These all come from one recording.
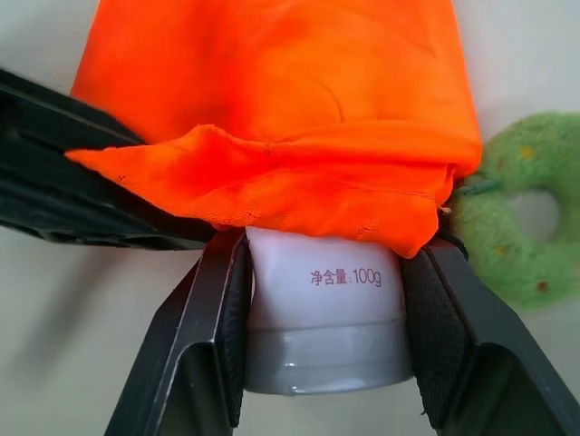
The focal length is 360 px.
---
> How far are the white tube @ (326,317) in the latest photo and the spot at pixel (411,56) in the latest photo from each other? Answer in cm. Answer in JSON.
{"value_cm": 7.5}
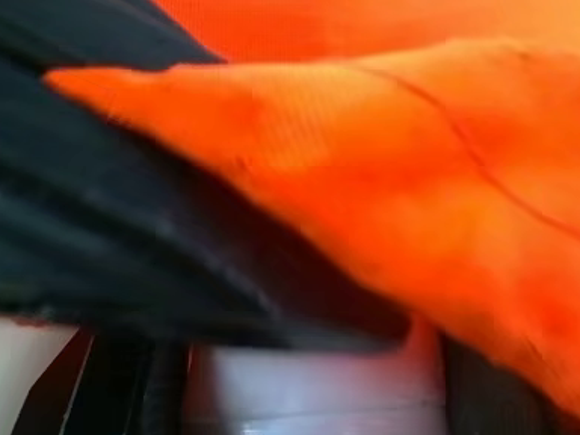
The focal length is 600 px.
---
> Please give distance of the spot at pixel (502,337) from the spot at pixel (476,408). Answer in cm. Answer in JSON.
{"value_cm": 1.5}
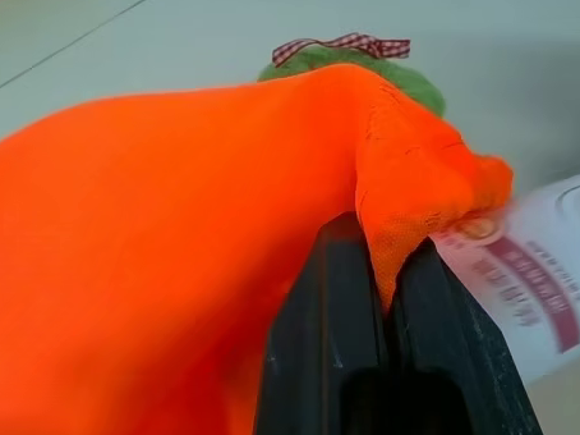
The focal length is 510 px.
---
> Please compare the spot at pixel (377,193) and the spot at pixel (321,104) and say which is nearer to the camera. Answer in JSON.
{"value": "spot at pixel (377,193)"}
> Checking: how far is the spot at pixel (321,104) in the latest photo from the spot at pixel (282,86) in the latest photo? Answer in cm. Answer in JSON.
{"value_cm": 1.4}
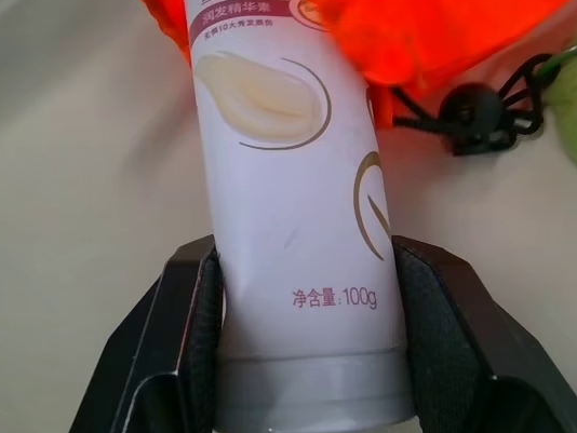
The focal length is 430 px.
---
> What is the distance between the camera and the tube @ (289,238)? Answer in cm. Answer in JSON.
{"value_cm": 8.1}
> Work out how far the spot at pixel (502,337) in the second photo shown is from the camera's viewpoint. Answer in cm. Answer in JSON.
{"value_cm": 6.2}
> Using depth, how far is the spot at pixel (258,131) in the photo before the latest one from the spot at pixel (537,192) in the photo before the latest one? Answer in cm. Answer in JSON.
{"value_cm": 6.9}
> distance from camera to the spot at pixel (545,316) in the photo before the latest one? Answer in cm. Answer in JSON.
{"value_cm": 9.7}
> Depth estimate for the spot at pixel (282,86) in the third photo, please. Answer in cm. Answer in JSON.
{"value_cm": 11.1}
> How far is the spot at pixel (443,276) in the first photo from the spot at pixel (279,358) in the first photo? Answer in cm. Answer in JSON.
{"value_cm": 3.5}
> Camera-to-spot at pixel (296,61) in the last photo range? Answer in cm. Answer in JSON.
{"value_cm": 9.8}
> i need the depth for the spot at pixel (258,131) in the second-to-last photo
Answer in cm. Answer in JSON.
{"value_cm": 10.8}
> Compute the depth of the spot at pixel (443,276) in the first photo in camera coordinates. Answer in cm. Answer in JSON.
{"value_cm": 6.7}
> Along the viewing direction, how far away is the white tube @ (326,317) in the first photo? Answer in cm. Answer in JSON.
{"value_cm": 7.1}
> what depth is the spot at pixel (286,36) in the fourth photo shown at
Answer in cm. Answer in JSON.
{"value_cm": 10.0}
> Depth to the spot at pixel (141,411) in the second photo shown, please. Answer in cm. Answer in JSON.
{"value_cm": 6.1}
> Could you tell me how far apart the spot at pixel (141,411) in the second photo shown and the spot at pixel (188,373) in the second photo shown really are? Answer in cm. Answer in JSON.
{"value_cm": 1.6}
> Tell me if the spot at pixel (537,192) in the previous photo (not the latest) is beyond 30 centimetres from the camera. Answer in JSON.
{"value": false}
